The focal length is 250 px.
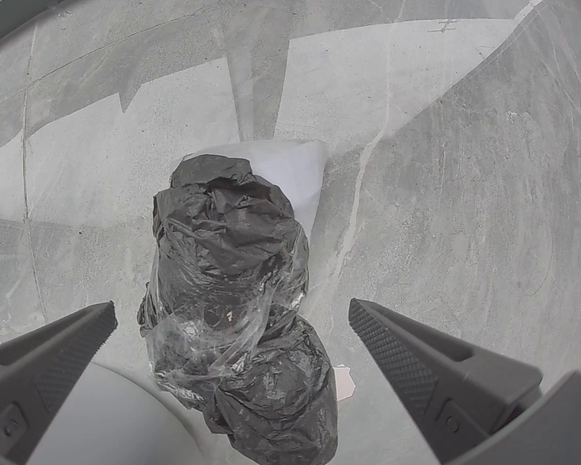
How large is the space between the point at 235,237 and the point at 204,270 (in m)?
0.017

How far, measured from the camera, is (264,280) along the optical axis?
9.9 cm

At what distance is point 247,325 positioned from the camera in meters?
0.095

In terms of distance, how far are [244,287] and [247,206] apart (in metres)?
0.030

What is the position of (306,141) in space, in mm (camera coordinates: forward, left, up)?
(178, -14, 66)

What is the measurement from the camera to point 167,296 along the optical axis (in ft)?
0.299

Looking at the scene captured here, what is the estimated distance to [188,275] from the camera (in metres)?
0.087

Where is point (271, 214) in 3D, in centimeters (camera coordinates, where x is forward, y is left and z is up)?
(9.9, 0.7, 0.7)

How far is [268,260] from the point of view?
9.9 cm

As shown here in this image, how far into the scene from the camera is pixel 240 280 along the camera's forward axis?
0.301 ft

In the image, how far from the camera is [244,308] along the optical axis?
0.094 meters

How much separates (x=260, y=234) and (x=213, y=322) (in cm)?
3.8

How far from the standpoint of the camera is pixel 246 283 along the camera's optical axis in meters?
0.093

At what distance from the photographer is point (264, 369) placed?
10.1cm

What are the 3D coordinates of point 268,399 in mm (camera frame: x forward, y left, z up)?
(99, 6, -71)
